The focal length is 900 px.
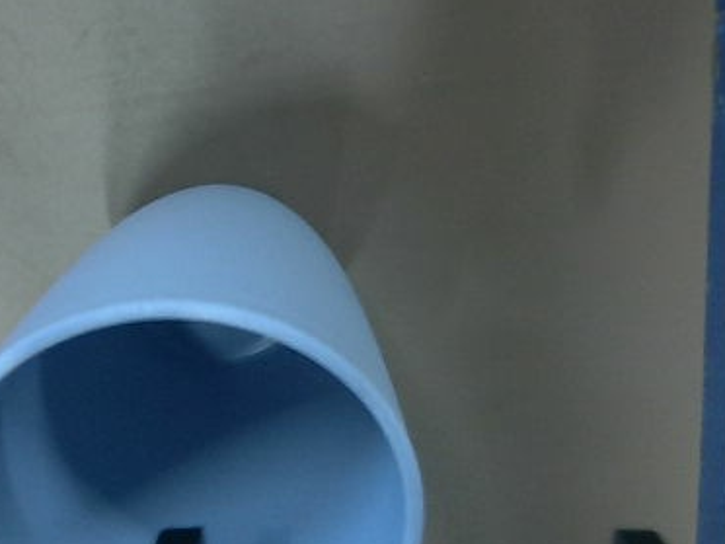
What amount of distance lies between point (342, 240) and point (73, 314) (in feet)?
0.375

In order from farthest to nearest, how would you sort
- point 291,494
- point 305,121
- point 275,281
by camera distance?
point 305,121
point 291,494
point 275,281

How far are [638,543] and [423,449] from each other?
0.123 metres

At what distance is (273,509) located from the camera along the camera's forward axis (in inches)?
7.91

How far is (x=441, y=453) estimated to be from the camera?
0.268 metres

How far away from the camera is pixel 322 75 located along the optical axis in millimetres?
222

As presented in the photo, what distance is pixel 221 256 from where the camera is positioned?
0.162m

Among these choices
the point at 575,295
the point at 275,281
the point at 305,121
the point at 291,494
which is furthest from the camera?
the point at 575,295

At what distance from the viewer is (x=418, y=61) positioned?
223mm

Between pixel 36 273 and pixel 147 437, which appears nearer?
pixel 147 437

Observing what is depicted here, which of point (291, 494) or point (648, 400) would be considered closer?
point (291, 494)

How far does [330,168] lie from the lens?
23.2 centimetres

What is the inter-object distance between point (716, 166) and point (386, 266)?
3.57 inches

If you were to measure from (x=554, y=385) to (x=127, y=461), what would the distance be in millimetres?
123

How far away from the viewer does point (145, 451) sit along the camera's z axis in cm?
21.1

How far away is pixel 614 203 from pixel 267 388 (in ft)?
0.342

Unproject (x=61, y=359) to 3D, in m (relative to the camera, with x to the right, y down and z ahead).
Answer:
(-0.065, 0.019, 0.194)

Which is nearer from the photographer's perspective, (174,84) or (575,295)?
(174,84)

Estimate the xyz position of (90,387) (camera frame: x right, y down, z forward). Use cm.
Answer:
(-6.2, 2.6, 20.6)

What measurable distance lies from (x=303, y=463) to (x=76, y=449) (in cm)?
5.1

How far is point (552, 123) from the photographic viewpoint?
0.760 feet

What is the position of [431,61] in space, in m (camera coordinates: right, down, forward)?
(0.017, -0.052, 0.223)

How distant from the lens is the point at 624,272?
24.9 centimetres
